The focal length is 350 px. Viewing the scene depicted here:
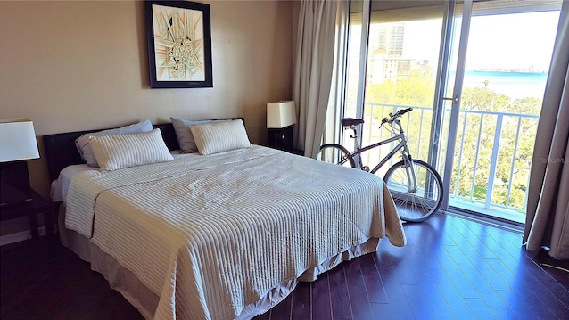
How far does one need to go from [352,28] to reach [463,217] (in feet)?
7.58

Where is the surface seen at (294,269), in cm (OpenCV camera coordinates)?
(6, 65, 206)

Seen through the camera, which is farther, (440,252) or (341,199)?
(440,252)

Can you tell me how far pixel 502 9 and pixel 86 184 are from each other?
3.64 meters

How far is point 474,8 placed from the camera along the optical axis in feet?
10.2

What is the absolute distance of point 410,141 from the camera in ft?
12.6

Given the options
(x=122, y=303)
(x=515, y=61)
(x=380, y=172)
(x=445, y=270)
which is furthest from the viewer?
(x=380, y=172)

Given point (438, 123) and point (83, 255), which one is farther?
point (438, 123)

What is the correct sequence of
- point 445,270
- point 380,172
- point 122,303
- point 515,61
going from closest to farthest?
point 122,303, point 445,270, point 515,61, point 380,172

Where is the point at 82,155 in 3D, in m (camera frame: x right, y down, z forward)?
(-1.59, -0.03, 2.74)

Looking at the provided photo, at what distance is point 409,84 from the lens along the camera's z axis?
11.8ft

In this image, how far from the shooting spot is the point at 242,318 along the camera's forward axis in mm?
1896

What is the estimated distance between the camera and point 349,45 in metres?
3.96

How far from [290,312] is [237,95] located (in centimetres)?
256

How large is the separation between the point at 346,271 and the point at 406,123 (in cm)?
203

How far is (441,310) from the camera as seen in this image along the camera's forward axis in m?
2.05

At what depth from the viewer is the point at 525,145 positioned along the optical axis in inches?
134

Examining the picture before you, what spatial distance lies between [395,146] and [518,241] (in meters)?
1.31

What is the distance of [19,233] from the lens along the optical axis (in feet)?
8.97

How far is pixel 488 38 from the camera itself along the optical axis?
127 inches

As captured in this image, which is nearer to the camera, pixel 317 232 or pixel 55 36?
pixel 317 232

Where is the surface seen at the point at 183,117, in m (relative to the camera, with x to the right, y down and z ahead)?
(-1.02, -0.43, 3.52)

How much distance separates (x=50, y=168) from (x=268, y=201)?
189 centimetres
